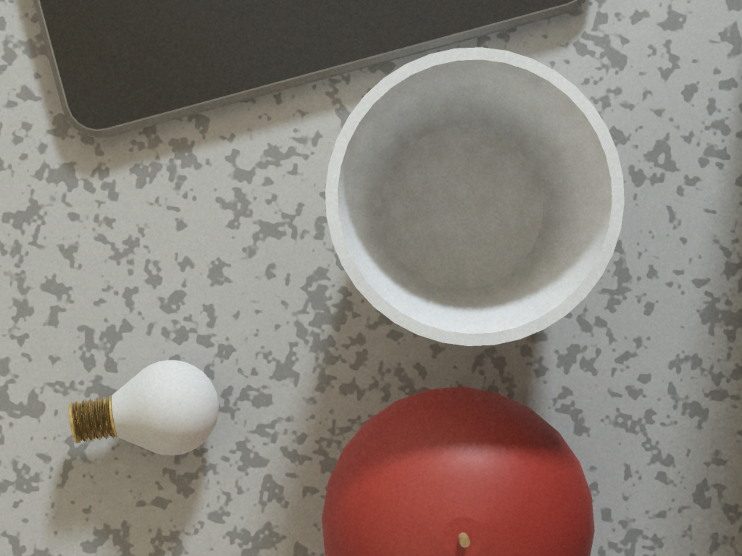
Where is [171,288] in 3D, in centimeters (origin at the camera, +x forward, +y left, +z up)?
(58.6, 5.6, -0.3)

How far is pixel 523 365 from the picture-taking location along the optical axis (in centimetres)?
58.6

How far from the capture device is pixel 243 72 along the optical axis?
0.58 meters

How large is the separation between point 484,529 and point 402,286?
0.07 metres

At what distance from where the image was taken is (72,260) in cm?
58.6

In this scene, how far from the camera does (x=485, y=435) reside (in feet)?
1.73

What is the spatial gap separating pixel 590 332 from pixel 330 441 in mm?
79

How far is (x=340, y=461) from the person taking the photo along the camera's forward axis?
546mm

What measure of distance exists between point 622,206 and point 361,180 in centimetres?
7.3

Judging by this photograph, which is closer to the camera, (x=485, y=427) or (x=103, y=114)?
(x=485, y=427)

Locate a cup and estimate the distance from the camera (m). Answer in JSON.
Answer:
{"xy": [474, 196], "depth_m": 0.582}

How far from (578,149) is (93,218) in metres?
0.14

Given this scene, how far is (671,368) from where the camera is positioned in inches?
23.06

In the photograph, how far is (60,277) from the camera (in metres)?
0.59

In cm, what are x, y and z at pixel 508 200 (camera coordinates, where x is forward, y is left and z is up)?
(58.2, -3.8, 2.2)

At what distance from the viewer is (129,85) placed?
57.8 cm

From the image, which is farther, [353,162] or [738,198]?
[738,198]
